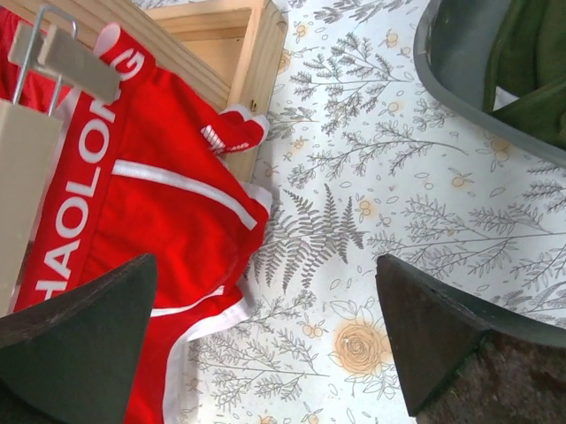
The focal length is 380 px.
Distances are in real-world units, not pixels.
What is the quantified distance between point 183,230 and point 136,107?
0.092 meters

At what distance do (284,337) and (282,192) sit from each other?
5.58 inches

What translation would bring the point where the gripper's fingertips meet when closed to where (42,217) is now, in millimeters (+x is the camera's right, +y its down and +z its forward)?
(-130, -16, 62)

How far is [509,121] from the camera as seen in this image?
0.286 metres

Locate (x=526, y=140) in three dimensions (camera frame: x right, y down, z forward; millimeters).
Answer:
(155, -46, 250)

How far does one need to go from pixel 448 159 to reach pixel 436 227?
58mm

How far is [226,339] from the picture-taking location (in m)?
0.387

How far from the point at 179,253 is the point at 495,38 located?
308 mm

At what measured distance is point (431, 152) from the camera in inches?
13.14

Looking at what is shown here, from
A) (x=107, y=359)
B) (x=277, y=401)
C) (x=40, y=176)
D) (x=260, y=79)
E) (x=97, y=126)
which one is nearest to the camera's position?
(x=107, y=359)

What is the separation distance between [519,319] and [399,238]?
25.1 centimetres

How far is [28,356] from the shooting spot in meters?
0.068

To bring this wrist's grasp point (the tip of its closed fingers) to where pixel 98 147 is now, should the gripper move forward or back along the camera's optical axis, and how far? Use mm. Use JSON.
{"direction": "forward", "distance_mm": 81}

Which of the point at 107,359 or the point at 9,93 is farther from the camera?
the point at 9,93

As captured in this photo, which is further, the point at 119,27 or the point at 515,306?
the point at 515,306

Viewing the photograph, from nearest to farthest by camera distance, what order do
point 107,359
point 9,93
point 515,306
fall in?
point 107,359, point 515,306, point 9,93

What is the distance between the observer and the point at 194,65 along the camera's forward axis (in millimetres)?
324

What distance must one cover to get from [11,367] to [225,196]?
24.8 cm

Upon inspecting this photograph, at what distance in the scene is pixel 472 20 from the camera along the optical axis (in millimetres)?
325

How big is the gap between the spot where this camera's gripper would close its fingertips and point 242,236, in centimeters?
18.6

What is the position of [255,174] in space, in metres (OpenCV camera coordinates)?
(-0.030, -0.040, 0.406)

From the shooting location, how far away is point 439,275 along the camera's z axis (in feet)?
1.033

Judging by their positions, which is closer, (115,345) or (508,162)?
(115,345)

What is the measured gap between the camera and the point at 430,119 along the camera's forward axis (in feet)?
1.112

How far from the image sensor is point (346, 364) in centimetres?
33.3

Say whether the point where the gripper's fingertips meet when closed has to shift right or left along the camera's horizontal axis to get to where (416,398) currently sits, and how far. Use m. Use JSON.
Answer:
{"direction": "right", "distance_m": 0.045}

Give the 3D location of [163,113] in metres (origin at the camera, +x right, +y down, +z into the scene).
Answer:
(-0.080, -0.066, 0.253)
